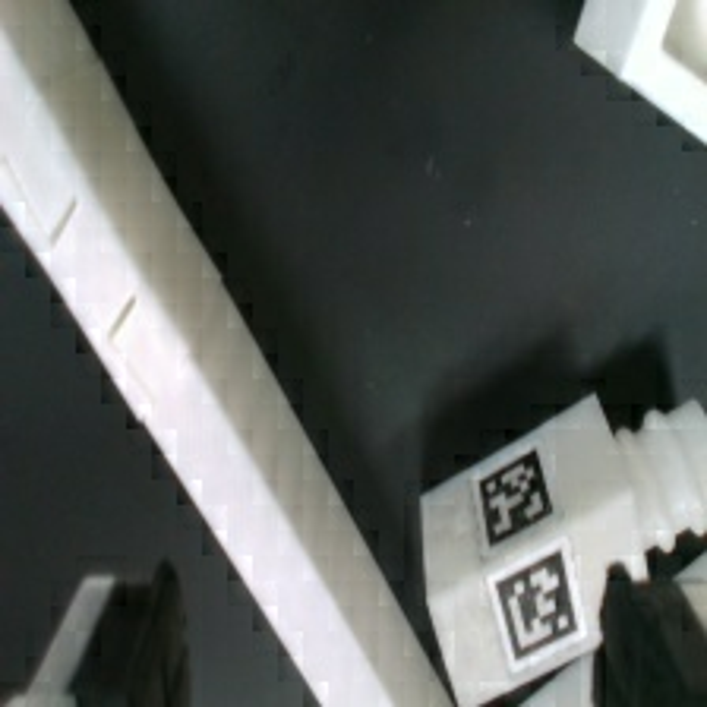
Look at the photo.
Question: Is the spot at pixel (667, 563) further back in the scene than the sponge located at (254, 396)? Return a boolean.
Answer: This image doesn't seem to have a sponge in it.

Question: At which pixel can you see a long white bar, and how far away, in millimeters?
Answer: (190, 348), 142 millimetres

Question: What's the depth to the spot at pixel (80, 572)?
Answer: 199 millimetres from the camera.

